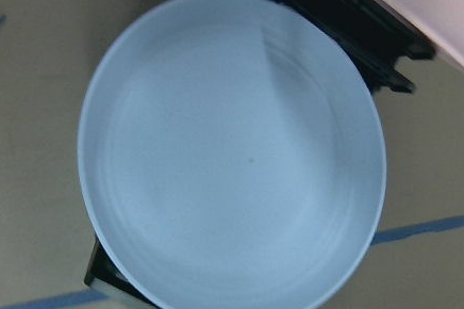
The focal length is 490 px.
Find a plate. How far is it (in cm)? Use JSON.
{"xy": [232, 150], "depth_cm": 34.0}
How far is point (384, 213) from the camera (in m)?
0.39
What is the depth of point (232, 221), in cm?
34.8
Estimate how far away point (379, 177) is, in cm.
33.3
